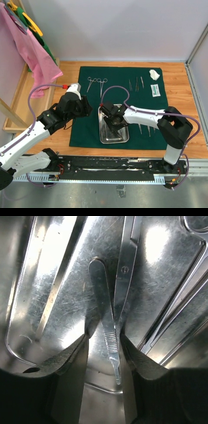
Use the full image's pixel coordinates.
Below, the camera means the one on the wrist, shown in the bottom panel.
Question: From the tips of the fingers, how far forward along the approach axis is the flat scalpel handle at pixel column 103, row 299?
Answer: 1.3 centimetres from the fingertips.

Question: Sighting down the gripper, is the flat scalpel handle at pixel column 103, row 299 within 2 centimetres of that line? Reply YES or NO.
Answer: NO

